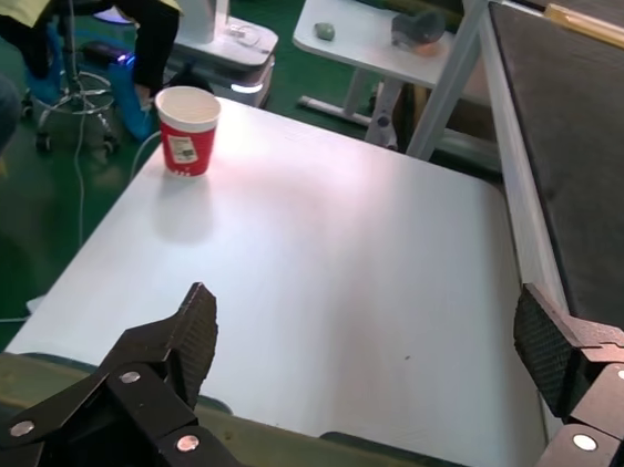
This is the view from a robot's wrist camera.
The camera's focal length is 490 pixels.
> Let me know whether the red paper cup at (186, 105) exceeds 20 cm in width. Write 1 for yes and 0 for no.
0
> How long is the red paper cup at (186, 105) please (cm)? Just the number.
12.7
